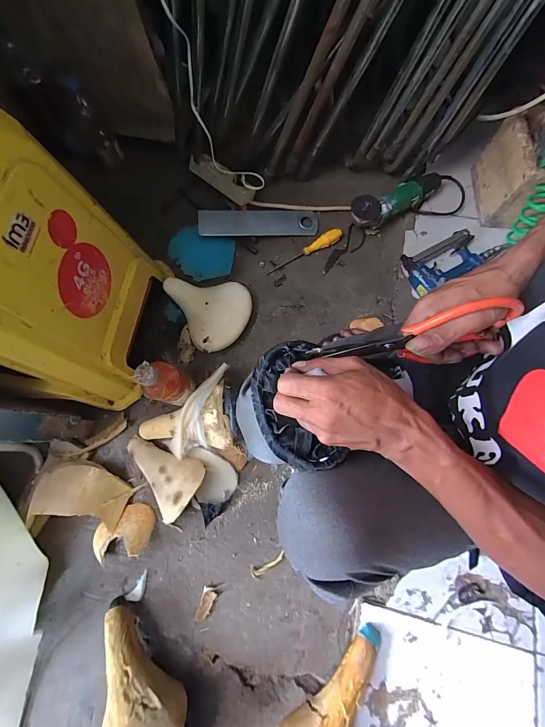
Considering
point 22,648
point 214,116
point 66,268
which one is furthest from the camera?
point 214,116

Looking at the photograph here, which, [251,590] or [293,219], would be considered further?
[293,219]

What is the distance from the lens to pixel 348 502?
314 millimetres

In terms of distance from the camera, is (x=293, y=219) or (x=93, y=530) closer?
(x=93, y=530)

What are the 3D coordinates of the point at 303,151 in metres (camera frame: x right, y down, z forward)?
(0.077, -0.543, 0.765)

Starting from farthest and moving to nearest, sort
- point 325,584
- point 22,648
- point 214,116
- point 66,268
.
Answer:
1. point 214,116
2. point 22,648
3. point 66,268
4. point 325,584

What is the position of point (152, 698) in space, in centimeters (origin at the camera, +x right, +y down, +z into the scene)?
(-19.1, 52.3, 52.9)

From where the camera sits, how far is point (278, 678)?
607 millimetres

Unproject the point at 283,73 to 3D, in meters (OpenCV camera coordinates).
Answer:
(0.028, -0.795, 0.801)

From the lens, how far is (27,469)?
687mm

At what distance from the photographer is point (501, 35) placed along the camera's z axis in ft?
1.77

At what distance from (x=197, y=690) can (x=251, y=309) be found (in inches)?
27.63

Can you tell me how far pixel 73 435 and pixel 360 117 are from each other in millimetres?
1222

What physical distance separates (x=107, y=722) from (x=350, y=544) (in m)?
0.56

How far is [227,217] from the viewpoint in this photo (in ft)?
2.53

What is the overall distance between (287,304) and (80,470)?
1.841 ft

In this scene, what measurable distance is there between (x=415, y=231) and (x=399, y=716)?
966mm

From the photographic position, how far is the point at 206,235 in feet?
2.48

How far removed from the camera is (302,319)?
0.76m

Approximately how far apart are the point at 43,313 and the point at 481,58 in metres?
0.90

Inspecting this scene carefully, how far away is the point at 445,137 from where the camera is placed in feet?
2.38

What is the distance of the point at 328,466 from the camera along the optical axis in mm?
332
